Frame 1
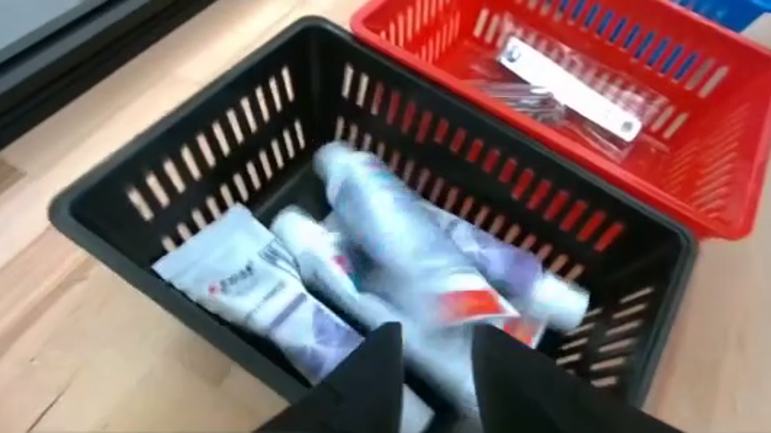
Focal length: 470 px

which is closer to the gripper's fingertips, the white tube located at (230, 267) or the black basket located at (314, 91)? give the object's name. The white tube.
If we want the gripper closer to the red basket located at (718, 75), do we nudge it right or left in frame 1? Right.
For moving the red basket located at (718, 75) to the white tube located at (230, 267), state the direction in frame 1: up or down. Down.
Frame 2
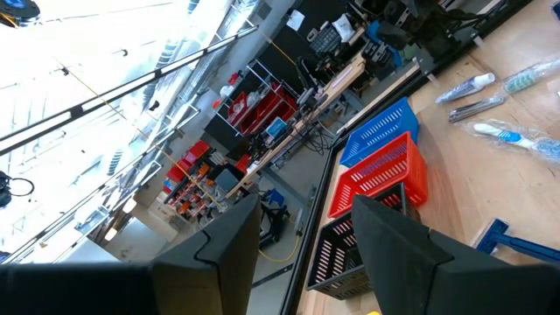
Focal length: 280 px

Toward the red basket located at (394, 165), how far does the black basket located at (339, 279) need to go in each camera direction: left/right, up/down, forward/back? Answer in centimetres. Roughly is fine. Right by 12 cm, then up by 13 cm, then forward by 13 cm.
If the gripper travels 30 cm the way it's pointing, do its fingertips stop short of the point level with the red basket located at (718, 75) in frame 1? No.
